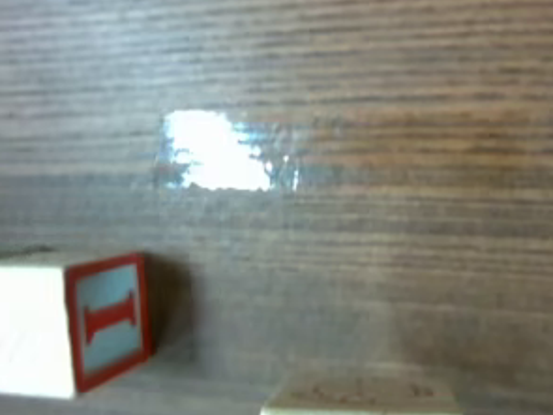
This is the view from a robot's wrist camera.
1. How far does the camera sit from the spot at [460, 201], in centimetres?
It's roughly 13.1 centimetres from the lens.
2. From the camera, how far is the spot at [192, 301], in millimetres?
158 millimetres.
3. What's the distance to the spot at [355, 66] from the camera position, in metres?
Depth: 0.138 metres.
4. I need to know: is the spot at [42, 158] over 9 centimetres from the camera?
yep
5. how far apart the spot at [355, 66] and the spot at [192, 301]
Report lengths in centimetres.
Best guess: 7.1 centimetres.
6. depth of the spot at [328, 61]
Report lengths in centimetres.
Roughly 14.1 centimetres.
